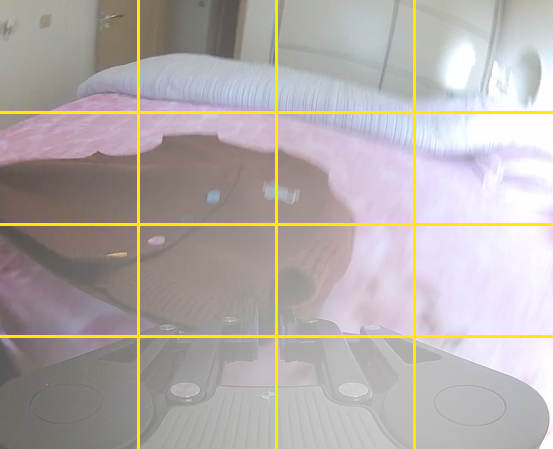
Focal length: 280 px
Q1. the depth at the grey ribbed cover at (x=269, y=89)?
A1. about 0.81 meters

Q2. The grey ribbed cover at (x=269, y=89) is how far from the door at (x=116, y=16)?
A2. about 1.69 meters

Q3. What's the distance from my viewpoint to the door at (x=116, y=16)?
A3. about 1.40 meters

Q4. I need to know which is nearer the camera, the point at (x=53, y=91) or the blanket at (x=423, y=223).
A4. the blanket at (x=423, y=223)

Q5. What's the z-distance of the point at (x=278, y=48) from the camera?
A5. about 1.73 meters

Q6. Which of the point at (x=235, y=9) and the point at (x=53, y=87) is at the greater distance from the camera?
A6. the point at (x=235, y=9)

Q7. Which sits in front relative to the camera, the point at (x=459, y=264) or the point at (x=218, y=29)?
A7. the point at (x=459, y=264)

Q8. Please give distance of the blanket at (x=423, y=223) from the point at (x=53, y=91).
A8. about 2.13 meters

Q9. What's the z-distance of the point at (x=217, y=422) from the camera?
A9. about 0.04 meters

